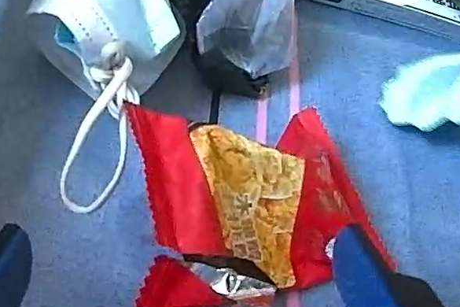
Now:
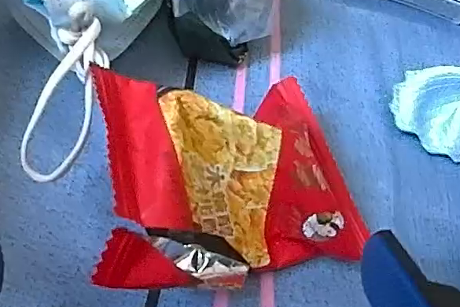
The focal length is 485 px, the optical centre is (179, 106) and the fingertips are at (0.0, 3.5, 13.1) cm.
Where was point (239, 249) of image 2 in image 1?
[267, 271]
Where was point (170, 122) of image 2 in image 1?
[202, 155]
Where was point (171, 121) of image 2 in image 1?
[202, 155]
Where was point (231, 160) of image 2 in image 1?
[258, 189]
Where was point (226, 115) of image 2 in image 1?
[252, 147]
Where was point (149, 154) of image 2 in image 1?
[183, 186]
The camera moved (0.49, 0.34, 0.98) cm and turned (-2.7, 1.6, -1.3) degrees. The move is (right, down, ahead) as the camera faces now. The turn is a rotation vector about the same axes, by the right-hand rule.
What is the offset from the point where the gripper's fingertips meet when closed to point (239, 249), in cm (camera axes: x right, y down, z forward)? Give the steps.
Match in image 1: (267, 271)
Lens distortion: too large to triangulate
Depth by eye ≈ 13.8 cm
Right of the camera ≈ 1.8 cm
Down from the camera ≈ 4.2 cm
From the fingertips = (right, down, depth) - fingertips = (1.8, 4.2, 13.8) - (0.0, 3.5, 13.1) = (1.8, 0.7, 0.7) cm
Between the fingers? maybe
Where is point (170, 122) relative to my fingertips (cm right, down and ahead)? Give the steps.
Match in image 1: (202, 155)
Lens distortion: small
Corrected for the turn = (202, 155) rotated by (2.7, -1.6, 1.3) degrees = (188, 132)
Disparity in x = 188 - 170 = 18 px
Pixels from centre = 188 - 179 = 9 px
Depth = (focal length × move right - pixels from centre × move ahead) / disparity = (485 × 0.49 - 9 × 0.98) / 18 = (237.65 - 8.82) / 18 = 228.83 / 18 = 12.7 cm
Right of the camera = (x - centre x) × depth / focal length = (170 - 179) × 12.7 / 485 = -0.2 cm
Down from the camera = (y - centre y) × depth / focal length = (122 - 106) × 12.7 / 485 = 0.4 cm
From the fingertips = (right, down, depth) - fingertips = (-0.2, 0.4, 12.7) - (0.0, 3.5, 13.1) = (-0.2, -3.1, -0.4) cm
Between the fingers? no
